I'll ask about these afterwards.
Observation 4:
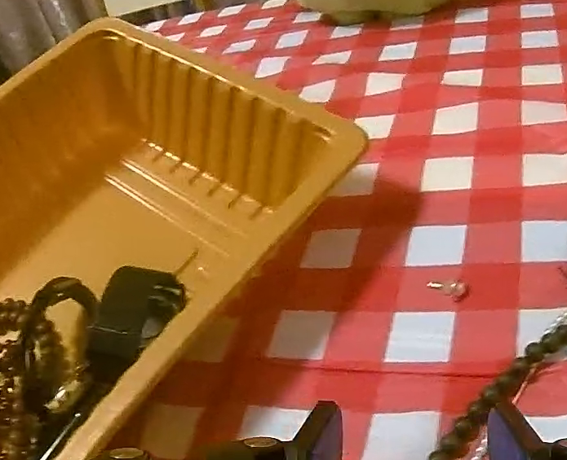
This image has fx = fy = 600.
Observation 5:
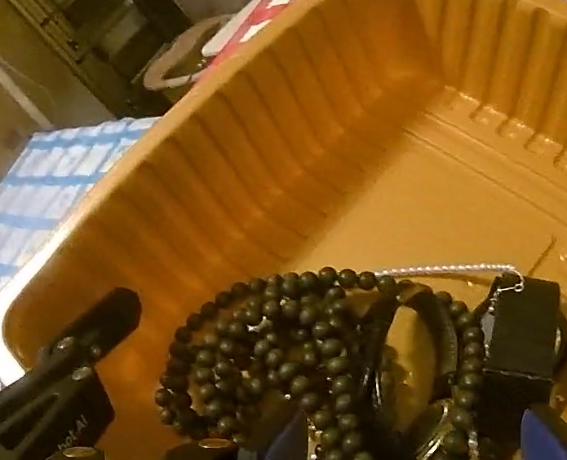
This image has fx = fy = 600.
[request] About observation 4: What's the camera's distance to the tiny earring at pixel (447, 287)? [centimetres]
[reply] 26 centimeters
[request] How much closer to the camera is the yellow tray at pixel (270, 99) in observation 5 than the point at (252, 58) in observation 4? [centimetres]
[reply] 26 centimeters
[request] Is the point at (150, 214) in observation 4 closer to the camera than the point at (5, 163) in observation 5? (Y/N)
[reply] Y
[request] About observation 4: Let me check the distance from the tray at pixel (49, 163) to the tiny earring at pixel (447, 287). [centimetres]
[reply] 26 centimeters
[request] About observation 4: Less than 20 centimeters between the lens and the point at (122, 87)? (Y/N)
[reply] N
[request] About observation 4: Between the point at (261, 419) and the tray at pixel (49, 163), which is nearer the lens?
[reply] the point at (261, 419)
